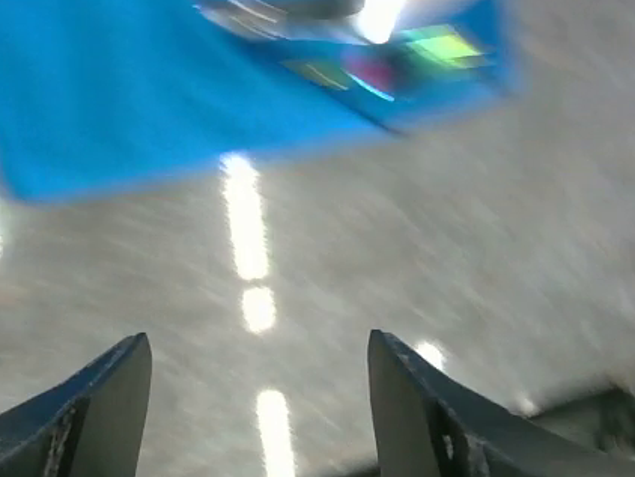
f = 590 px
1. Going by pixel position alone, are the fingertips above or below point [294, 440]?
In the photo, the fingertips are above point [294, 440].
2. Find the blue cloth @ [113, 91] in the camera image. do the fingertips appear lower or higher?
In the camera image, the fingertips appear lower than the blue cloth @ [113, 91].
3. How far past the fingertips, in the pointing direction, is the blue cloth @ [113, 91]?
About 13.3 centimetres, forward only.
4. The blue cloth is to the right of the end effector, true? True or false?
false
